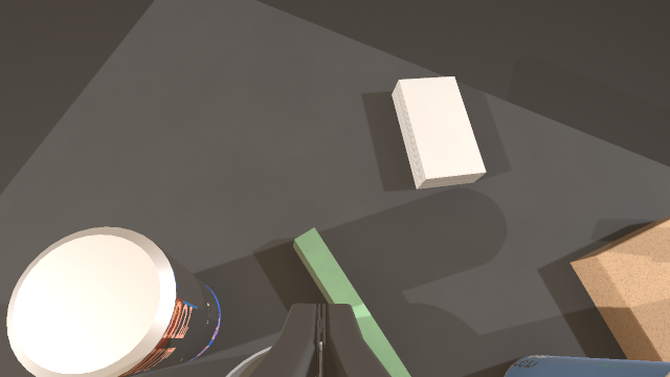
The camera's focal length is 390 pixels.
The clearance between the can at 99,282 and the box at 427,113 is 0.170 meters.
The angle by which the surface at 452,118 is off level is 0 deg.
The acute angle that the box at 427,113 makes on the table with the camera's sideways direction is 80 deg.
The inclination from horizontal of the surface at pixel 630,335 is 90 deg.
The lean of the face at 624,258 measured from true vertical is 90 deg.
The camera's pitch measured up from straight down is 23 deg.
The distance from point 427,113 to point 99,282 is 0.256 meters.
